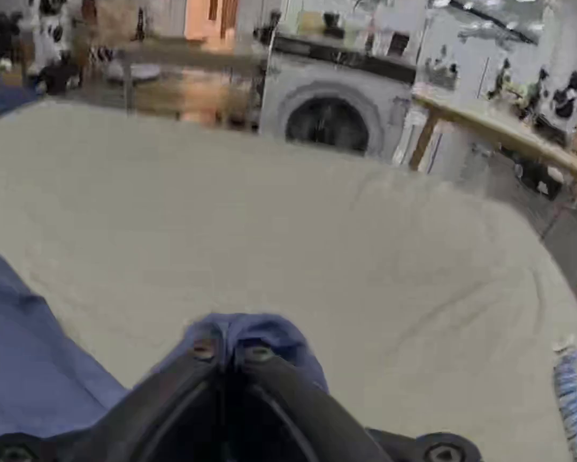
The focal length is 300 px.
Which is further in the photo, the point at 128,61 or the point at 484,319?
the point at 128,61

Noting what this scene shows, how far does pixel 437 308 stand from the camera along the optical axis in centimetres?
41.9

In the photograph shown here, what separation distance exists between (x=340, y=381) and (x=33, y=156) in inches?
28.35

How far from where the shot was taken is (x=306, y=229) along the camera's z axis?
0.50 meters

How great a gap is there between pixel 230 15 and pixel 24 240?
250.12 inches

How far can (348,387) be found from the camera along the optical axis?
30.1cm

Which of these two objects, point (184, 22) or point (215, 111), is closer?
point (215, 111)

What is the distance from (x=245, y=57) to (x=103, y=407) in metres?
1.27

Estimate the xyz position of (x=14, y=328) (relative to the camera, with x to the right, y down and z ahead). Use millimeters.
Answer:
(-277, 113, 218)

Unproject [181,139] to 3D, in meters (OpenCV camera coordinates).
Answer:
(-0.265, -0.230, 0.705)

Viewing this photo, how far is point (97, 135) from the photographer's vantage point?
2.089 feet

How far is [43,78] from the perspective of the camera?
2370mm

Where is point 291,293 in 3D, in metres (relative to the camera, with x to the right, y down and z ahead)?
(0.005, 0.080, 0.389)

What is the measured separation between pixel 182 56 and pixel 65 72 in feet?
8.81

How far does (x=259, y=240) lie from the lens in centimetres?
45.5

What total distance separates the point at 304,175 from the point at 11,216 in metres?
0.58

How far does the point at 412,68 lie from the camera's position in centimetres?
100.2

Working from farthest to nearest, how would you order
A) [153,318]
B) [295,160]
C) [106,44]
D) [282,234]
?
[106,44], [295,160], [282,234], [153,318]

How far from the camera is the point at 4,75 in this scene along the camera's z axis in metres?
1.73

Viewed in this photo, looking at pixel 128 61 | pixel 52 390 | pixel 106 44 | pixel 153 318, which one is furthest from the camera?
pixel 128 61

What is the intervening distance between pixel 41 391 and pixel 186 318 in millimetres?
175

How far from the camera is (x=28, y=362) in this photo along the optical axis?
8.03 inches

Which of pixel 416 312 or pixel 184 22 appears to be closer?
pixel 416 312
